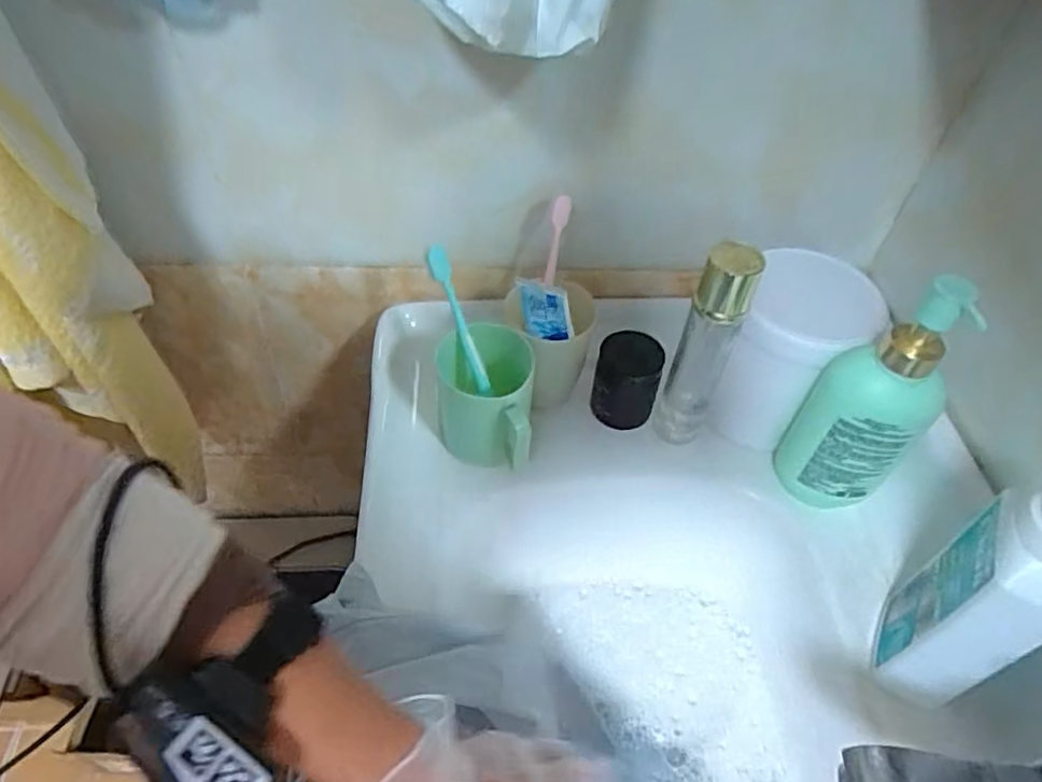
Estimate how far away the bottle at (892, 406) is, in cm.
48.4
